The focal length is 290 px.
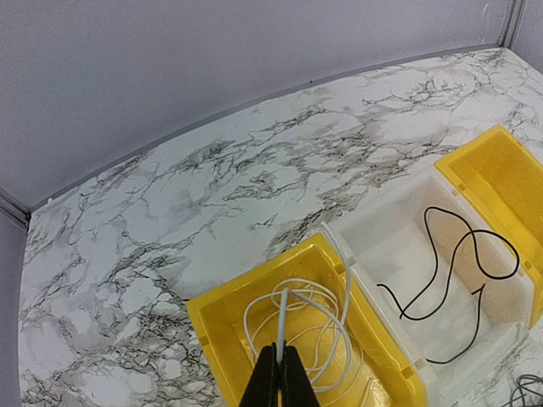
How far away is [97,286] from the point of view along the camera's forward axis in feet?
1.041

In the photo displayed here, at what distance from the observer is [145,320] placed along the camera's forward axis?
0.284m

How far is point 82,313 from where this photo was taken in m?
0.300

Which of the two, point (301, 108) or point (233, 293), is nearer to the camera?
point (233, 293)

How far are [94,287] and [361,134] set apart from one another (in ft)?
1.356

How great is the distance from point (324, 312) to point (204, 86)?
368mm

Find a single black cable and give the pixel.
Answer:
[449, 270]

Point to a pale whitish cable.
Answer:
(327, 326)

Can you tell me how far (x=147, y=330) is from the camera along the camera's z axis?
0.277 metres

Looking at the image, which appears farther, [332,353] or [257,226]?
[257,226]

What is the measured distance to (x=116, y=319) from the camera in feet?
0.949

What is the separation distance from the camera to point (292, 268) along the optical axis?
0.723ft

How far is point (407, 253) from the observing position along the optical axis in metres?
0.269

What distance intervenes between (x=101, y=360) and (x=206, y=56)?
1.419 feet

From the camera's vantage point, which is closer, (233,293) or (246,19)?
(233,293)

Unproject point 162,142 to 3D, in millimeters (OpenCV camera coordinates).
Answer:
(-187, -109, 436)

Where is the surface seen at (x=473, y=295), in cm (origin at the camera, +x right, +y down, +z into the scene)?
(19.4, 8.5, 22.9)

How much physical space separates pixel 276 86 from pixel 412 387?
45.4cm

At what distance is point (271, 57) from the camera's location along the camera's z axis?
1.338 feet
